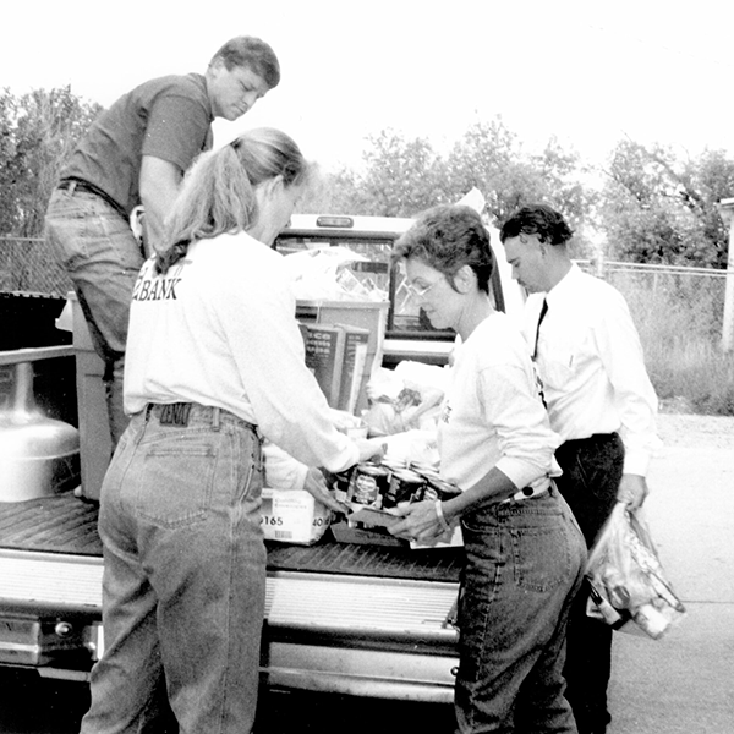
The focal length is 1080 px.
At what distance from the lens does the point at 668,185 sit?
32.2m

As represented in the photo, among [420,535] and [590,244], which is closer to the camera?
[420,535]

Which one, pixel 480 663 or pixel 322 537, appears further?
pixel 322 537

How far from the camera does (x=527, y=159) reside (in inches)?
1423

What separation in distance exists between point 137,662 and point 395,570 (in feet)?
2.76

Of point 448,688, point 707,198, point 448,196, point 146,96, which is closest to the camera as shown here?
point 448,688

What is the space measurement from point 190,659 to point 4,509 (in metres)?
1.48

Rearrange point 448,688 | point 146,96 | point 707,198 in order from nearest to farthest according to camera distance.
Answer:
point 448,688 < point 146,96 < point 707,198

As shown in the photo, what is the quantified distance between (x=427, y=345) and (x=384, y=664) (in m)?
2.36

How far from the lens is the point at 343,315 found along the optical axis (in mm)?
4547

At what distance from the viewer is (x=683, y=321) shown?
57.1 ft

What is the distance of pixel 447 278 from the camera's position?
298 cm

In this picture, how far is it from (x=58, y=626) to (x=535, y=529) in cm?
145

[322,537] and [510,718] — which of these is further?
[322,537]

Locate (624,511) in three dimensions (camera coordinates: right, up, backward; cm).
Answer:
(82, -46, -345)

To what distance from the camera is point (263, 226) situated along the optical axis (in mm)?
2830

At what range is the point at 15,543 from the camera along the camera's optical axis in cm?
345

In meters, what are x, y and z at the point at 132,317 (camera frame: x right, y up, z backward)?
(-0.60, 0.13, -2.77)

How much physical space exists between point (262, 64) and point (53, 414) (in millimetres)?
1641

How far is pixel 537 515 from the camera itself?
295 cm

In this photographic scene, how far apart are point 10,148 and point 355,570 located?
55.2ft

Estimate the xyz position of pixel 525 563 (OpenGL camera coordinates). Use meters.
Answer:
(0.42, -0.52, -2.89)

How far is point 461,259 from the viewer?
2949 millimetres
